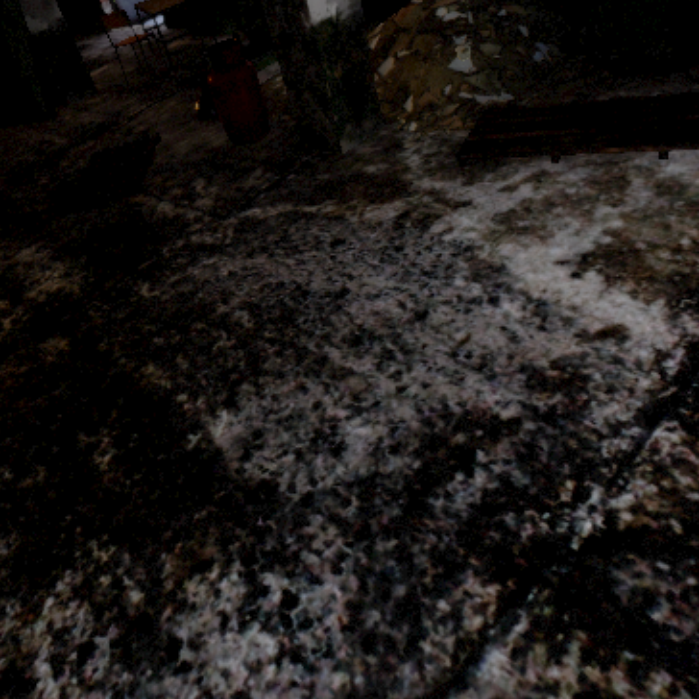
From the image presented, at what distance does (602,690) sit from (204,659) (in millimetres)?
1340

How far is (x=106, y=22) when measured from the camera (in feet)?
28.0

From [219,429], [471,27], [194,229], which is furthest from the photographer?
[471,27]

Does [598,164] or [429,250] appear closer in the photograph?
[429,250]

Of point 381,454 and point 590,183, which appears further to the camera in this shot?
point 590,183

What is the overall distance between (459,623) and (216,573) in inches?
39.0

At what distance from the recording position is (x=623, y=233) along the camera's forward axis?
3651 mm

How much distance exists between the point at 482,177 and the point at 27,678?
401 centimetres

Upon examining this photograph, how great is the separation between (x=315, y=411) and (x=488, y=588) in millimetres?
1206

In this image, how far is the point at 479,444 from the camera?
2725mm

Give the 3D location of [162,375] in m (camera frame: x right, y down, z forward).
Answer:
(-1.12, 0.15, 3.58)

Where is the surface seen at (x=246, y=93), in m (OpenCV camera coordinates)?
(-0.99, -2.44, 5.80)

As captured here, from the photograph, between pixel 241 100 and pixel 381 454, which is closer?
pixel 381 454

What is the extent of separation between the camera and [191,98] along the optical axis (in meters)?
7.85

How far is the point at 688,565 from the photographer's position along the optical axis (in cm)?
217

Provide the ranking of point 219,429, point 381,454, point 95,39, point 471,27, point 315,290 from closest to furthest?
1. point 381,454
2. point 219,429
3. point 315,290
4. point 471,27
5. point 95,39

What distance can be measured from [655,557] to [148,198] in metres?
5.03

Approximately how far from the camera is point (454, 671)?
205 cm

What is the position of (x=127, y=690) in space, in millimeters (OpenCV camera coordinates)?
(-822, 1256, 2193)

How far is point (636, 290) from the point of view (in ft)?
10.7

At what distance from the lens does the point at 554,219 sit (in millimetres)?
3910

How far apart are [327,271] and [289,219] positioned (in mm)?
885

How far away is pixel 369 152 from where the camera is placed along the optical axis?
5293 millimetres
